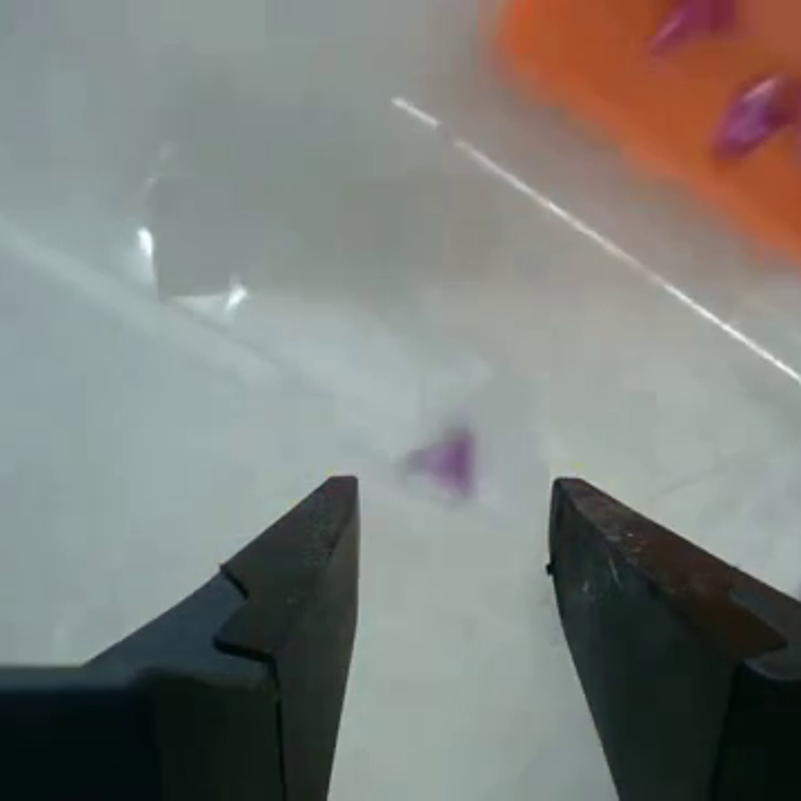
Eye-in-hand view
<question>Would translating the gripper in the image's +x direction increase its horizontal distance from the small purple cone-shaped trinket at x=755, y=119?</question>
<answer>No.</answer>
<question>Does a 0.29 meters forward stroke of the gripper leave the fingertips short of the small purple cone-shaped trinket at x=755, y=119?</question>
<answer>No.</answer>
